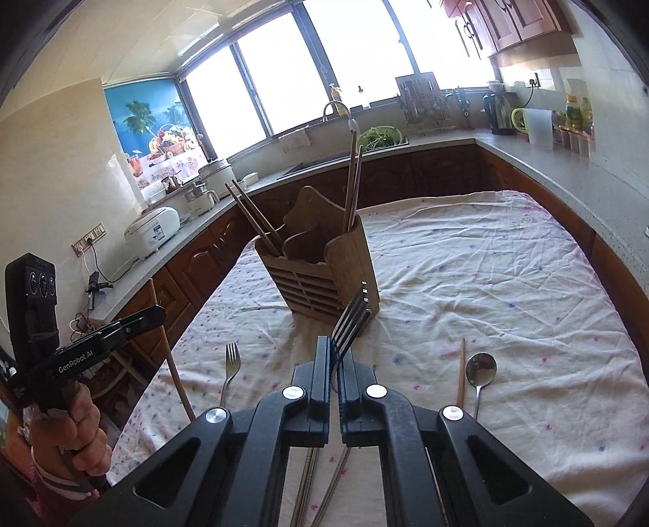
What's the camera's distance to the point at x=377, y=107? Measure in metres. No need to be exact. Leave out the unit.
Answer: 1.4
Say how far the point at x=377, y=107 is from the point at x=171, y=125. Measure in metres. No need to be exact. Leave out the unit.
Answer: 1.8
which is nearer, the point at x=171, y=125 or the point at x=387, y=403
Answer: point at x=387, y=403
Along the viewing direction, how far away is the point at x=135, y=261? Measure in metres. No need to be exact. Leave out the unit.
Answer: 1.2
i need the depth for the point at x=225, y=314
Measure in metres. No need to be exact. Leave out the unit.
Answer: 0.5
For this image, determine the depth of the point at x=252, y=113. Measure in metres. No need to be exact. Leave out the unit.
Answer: 1.8
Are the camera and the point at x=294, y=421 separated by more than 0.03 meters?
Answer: Yes.
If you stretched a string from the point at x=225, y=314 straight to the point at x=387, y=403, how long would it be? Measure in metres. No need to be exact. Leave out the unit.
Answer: 0.5
